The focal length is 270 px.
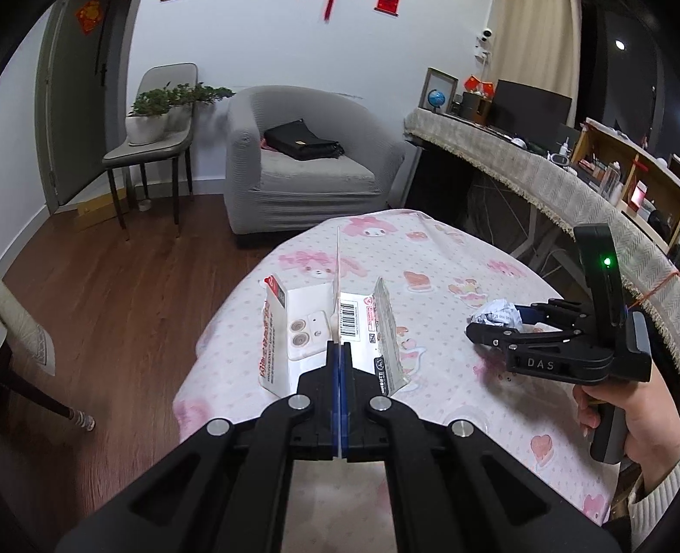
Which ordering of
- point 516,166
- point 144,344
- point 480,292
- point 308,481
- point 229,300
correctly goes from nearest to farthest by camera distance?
point 308,481
point 229,300
point 480,292
point 144,344
point 516,166

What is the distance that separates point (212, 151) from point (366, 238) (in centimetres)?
139.5

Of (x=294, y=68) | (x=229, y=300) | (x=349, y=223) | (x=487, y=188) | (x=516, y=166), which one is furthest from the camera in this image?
(x=487, y=188)

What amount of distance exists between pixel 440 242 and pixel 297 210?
74.4 cm

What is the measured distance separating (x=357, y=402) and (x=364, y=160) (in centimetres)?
116.4

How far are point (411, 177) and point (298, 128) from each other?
2.291 feet

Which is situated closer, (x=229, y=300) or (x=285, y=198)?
(x=229, y=300)

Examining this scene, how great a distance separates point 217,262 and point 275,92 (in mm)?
892

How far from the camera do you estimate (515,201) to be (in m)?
1.207

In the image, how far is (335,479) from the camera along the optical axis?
0.118 metres

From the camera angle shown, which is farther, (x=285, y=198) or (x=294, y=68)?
(x=294, y=68)

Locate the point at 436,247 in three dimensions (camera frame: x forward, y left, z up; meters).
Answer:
(0.332, -0.127, 0.039)

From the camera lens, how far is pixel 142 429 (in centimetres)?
46.1

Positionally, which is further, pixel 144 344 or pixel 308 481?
pixel 144 344

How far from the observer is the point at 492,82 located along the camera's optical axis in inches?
46.80

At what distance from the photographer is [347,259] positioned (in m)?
0.276

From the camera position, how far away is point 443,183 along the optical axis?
58.04 inches

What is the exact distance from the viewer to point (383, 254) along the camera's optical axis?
0.298 meters

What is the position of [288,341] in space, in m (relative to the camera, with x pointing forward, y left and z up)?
(0.142, 0.028, -0.036)

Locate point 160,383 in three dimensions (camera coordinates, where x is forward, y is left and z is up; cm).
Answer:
(57.8, 50.5, -29.7)

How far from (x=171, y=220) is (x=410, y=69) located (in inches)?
63.65

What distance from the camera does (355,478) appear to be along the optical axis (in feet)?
0.395

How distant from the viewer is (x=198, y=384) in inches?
5.99
